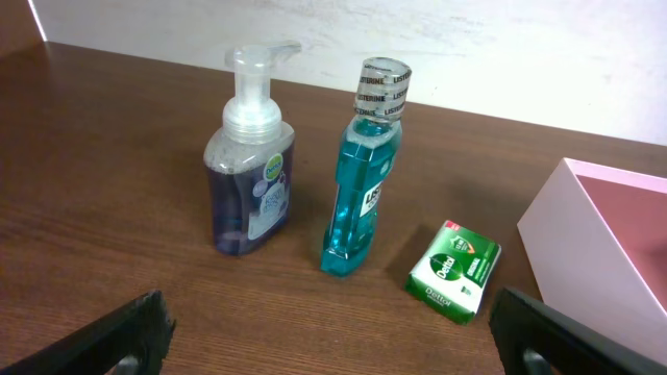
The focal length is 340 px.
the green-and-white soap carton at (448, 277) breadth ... 5 centimeters.
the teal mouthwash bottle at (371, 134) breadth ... 4 centimeters.
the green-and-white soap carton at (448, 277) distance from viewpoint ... 27 centimeters.
